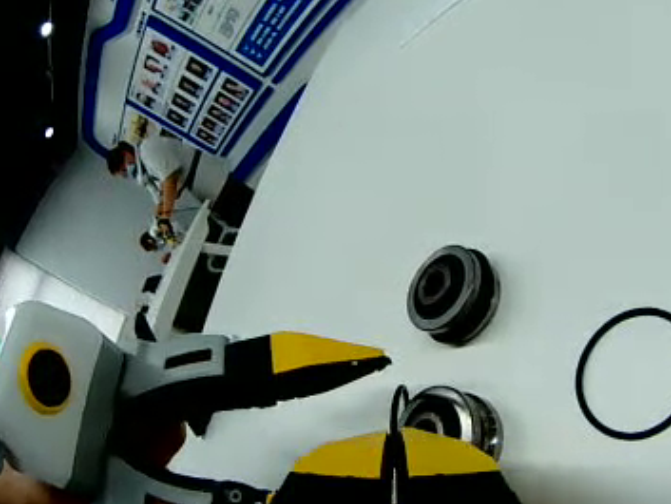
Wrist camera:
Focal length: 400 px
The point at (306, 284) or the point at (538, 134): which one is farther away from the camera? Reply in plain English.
The point at (306, 284) lies farther out.
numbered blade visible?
Nope
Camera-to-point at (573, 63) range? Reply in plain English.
I'd estimate 180mm.
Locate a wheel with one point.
(451, 419)
